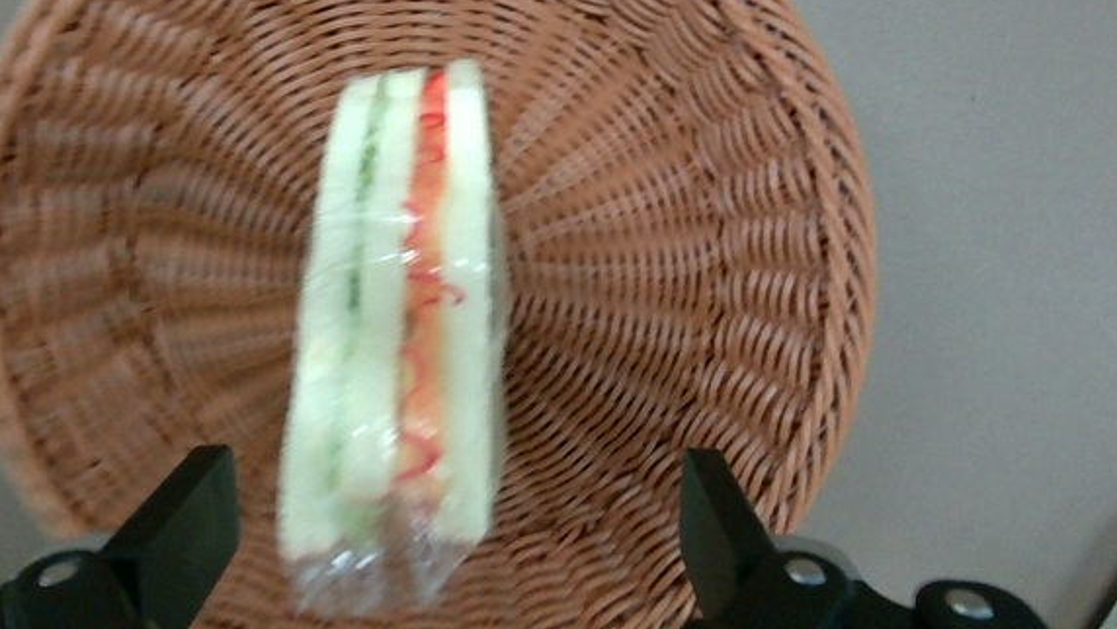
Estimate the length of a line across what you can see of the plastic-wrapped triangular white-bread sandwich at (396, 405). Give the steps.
True size ~ 15.3 cm
Edge pixels: (375, 612), (432, 72)
Size in pixels = sqrt((432 - 375)**2 + (612 - 72)**2) = 543 px
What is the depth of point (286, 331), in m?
0.28
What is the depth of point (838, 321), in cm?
23.3
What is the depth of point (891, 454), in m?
0.30
